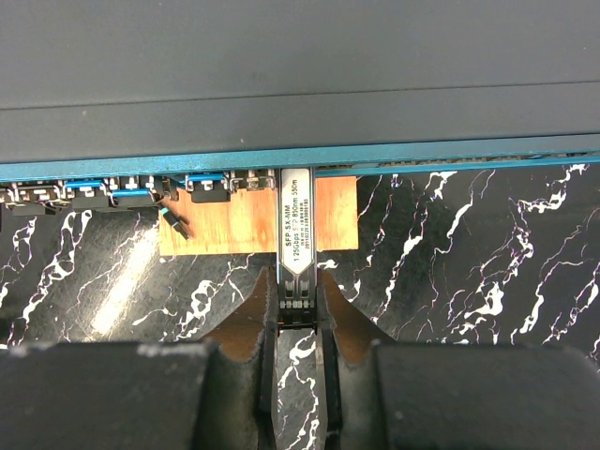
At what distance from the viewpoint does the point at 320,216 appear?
41.7 centimetres

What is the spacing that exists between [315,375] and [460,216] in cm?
25.7

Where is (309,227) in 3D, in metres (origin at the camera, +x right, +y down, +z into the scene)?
(0.002, -0.001, 0.125)

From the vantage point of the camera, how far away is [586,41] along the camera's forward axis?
0.363 feet

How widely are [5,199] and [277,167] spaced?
0.287ft

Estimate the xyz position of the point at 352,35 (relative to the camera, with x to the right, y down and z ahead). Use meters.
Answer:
(0.014, -0.058, 0.108)

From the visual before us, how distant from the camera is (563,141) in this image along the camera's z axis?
0.110m

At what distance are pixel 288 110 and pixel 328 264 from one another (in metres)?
0.333

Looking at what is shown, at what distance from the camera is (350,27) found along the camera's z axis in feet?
0.356

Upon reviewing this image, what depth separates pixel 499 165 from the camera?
149 millimetres

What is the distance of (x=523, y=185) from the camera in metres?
0.448

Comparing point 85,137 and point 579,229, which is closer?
point 85,137

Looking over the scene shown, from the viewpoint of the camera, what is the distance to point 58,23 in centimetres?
10.6

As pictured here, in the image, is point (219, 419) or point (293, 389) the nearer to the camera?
point (219, 419)

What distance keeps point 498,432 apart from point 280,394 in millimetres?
435

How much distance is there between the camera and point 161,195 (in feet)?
0.406

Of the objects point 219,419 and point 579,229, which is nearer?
point 219,419

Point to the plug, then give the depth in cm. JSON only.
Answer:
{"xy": [295, 220], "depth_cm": 12.4}
